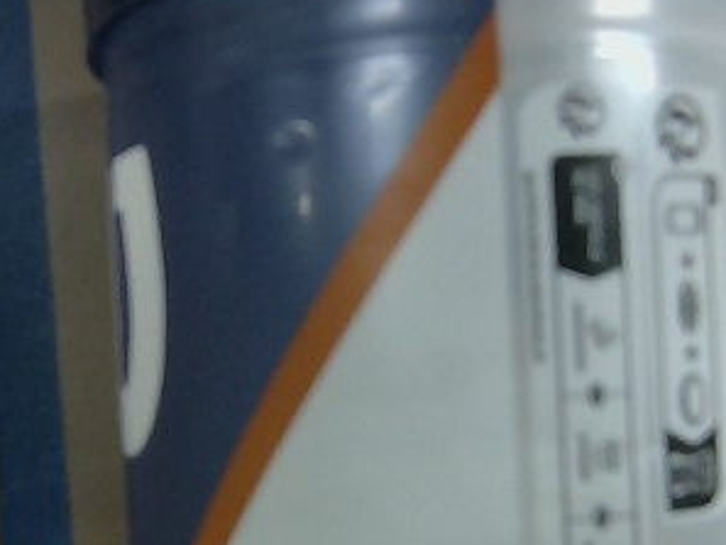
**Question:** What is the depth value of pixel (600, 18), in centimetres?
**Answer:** 10.3 centimetres

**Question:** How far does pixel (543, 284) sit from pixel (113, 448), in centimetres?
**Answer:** 8.7 centimetres

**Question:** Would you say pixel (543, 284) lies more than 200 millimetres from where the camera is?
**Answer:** nope

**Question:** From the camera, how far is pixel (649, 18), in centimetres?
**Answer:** 10.5 centimetres

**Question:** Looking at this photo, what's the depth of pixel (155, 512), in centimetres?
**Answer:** 11.0 centimetres

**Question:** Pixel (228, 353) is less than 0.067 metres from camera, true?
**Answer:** nope

